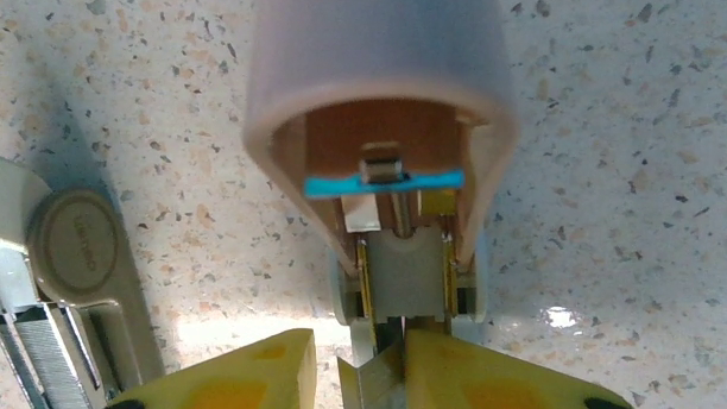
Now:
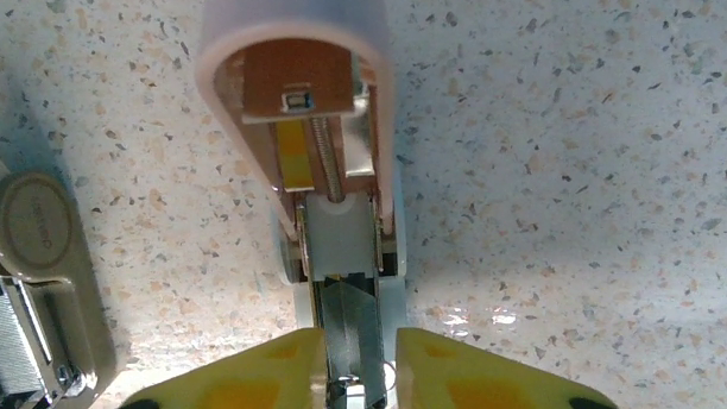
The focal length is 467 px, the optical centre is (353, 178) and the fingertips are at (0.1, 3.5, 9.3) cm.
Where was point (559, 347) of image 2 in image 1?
[663, 394]
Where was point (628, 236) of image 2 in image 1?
out of view
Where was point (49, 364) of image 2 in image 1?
[97, 388]
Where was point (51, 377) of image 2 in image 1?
[100, 401]
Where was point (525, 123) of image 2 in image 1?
[631, 132]
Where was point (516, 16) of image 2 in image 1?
[625, 1]
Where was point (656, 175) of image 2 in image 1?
out of view
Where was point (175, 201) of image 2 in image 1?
[223, 218]
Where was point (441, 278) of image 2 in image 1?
[521, 310]
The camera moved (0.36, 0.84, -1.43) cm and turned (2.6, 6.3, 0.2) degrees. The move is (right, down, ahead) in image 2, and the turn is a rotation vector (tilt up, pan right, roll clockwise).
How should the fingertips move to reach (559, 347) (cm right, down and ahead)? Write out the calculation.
Match in image 1: (663, 394)
Lens distortion: small
Without the rotation = (663, 394) rotated by (-2.6, -6.3, -0.2) degrees = (600, 405)
Shift in y = 405 - 347 = 58 px
Pixels from centre = 405 - 178 = 227 px
Depth = (focal length * move down - pixels from centre * move ahead) / shift = (467 * 0.84 - 227 * (-1.43)) / 58 = (392.28 - (-324.61)) / 58 = 716.89 / 58 = 12.4 cm
Right of the camera = (x - centre x) * depth / focal length = (559 - 353) * 12.4 / 467 = 5.5 cm
Down from the camera = (y - centre y) * depth / focal length = (347 - 178) * 12.4 / 467 = 4.5 cm
From the fingertips = (right, down, depth) - fingertips = (5.5, 4.5, 12.4) - (0.1, 3.5, 9.3) = (5.4, 1.0, 3.1) cm
Between the fingers? no
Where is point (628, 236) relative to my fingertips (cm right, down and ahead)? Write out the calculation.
Match in image 1: out of view, so can't triangulate
Depth ≈ 11.7 cm
Right of the camera = (x - centre x) * depth / focal length = (628 - 353) * 11.7 / 467 = 6.9 cm
Down from the camera = (y - centre y) * depth / focal length = (236 - 178) * 11.7 / 467 = 1.5 cm
From the fingertips = (right, down, depth) - fingertips = (6.9, 1.5, 11.7) - (0.1, 3.5, 9.3) = (6.8, -2.0, 2.4) cm
Between the fingers? no
